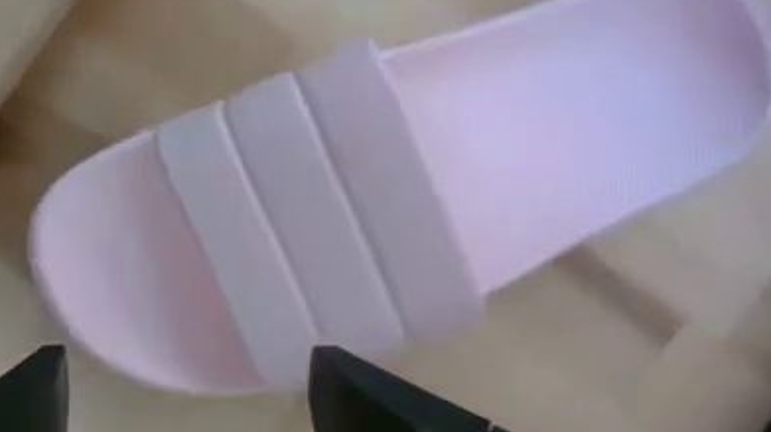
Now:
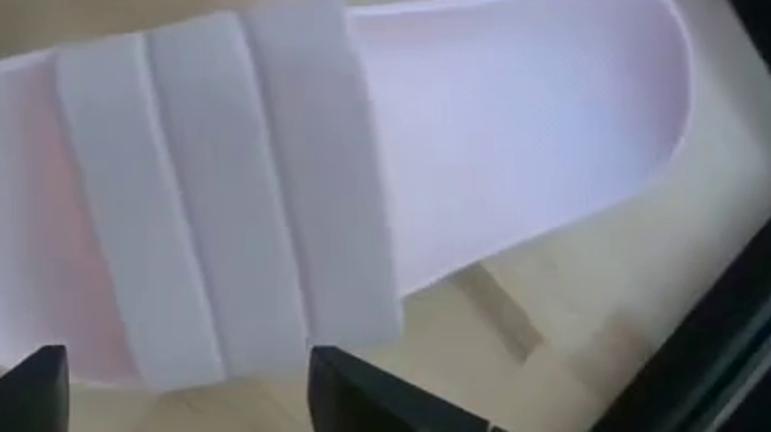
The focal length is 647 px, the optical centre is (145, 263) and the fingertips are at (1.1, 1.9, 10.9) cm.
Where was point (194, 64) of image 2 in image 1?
[261, 117]
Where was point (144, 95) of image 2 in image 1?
[229, 150]
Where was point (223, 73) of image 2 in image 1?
[288, 122]
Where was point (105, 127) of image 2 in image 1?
[203, 175]
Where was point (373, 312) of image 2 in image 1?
[456, 308]
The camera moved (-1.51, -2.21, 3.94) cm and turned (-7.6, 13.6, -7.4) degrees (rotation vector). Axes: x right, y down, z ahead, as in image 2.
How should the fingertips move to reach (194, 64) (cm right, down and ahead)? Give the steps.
In image 1: (261, 117)
Lens distortion: small
With the camera's turn undone = (261, 117) rotated by (7.6, -13.6, 7.4) degrees = (132, 34)
Parallax in x = 132 - 194 = -62 px
Pixels from centre = 132 - 145 = -13 px
Depth = (focal length · move right - pixels from centre · move ahead) / parallax = (647 · (-1.51) - (-13) · 3.94) / (-62) = (-976.97 - (-51.22)) / (-62) = -925.75 / (-62) = 14.9 cm
Right of the camera = (x - centre x) · depth / focal length = (194 - 145) · 14.9 / 647 = 1.1 cm
Down from the camera = (y - centre y) · depth / focal length = (64 - 263) · 14.9 / 647 = -4.6 cm
Offset = (right, down, depth) - fingertips = (1.1, -4.6, 14.9) - (1.1, 1.9, 10.9) = (0.0, -6.5, 4.0) cm
Between the fingers? no
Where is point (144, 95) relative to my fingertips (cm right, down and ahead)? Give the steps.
In image 1: (229, 150)
Lens distortion: small
With the camera's turn undone = (229, 150) rotated by (7.6, -13.6, 7.4) degrees = (95, 62)
Parallax in x = 95 - 144 = -49 px
Pixels from centre = 95 - 145 = -50 px
Depth = (focal length · move right - pixels from centre · move ahead) / parallax = (647 · (-1.51) - (-50) · 3.94) / (-49) = (-976.97 - (-197)) / (-49) = -779.97 / (-49) = 15.9 cm
Right of the camera = (x - centre x) · depth / focal length = (144 - 145) · 15.9 / 647 = 0.0 cm
Down from the camera = (y - centre y) · depth / focal length = (95 - 263) · 15.9 / 647 = -4.1 cm
Offset = (right, down, depth) - fingertips = (0.0, -4.1, 15.9) - (1.1, 1.9, 10.9) = (-1.1, -6.0, 5.0) cm
Between the fingers? no
